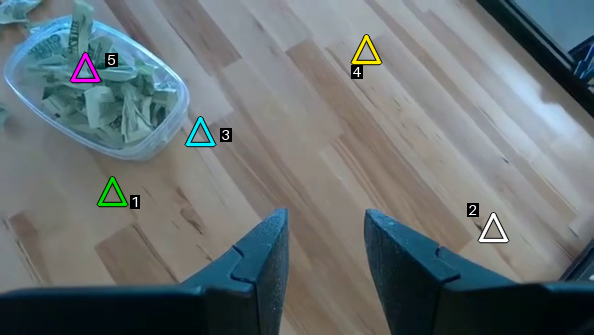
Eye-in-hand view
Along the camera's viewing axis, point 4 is 364 mm out.
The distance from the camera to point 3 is 307 mm.
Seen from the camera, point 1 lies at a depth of 279 mm.
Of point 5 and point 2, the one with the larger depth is point 2.
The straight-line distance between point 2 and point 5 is 428 mm.
